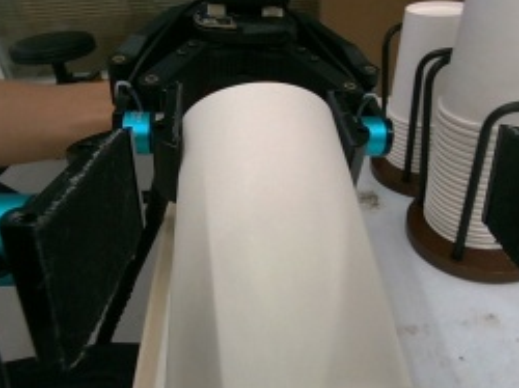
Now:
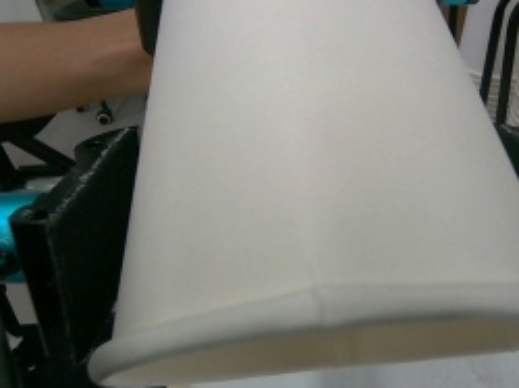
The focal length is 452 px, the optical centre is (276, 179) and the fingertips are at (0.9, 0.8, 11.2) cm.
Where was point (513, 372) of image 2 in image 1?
[432, 380]
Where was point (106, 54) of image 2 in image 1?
[84, 121]
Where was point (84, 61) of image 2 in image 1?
[61, 124]
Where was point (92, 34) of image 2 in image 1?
[70, 101]
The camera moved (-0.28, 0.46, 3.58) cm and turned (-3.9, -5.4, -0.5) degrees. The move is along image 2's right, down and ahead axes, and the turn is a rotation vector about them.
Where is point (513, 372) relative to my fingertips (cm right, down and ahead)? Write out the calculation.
In image 1: (432, 380)
Lens distortion: small
Without the rotation = (432, 380) rotated by (3.9, 5.4, 0.5) degrees = (475, 352)
Disparity in x = 475 - 513 = -38 px
Pixels from centre = 475 - 276 = 199 px
Depth = (focal length * move right - pixels from centre * move ahead) / disparity = (452 * (-0.28) - 199 * 3.58) / (-38) = (-126.56 - 712.42) / (-38) = -838.98 / (-38) = 22.1 cm
Right of the camera = (x - centre x) * depth / focal length = (513 - 276) * 22.1 / 452 = 11.6 cm
Down from the camera = (y - centre y) * depth / focal length = (372 - 179) * 22.1 / 452 = 9.4 cm
From the fingertips = (right, down, depth) - fingertips = (11.6, 9.4, 22.1) - (0.9, 0.8, 11.2) = (10.7, 8.6, 10.9) cm
Between the fingers? no
